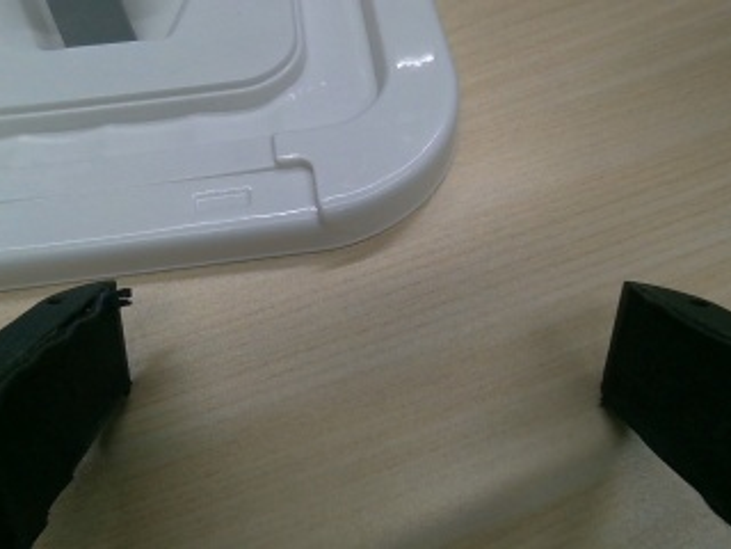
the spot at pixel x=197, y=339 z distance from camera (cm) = 10.0
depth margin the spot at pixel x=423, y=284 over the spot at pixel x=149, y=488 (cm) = 2.2
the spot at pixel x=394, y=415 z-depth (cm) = 9.7
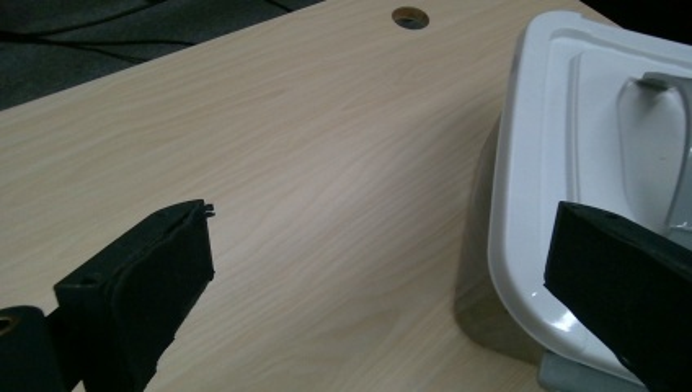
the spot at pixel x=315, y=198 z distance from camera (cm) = 31.5
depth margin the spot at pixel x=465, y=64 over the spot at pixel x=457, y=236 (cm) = 11.7
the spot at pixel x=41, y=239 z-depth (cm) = 27.8
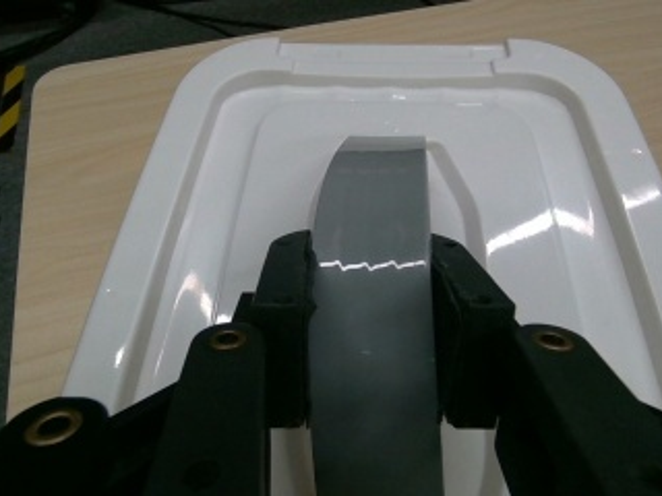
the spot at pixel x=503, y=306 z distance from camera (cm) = 7.4
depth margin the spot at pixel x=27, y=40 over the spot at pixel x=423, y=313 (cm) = 124.5
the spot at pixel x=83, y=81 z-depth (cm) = 32.7
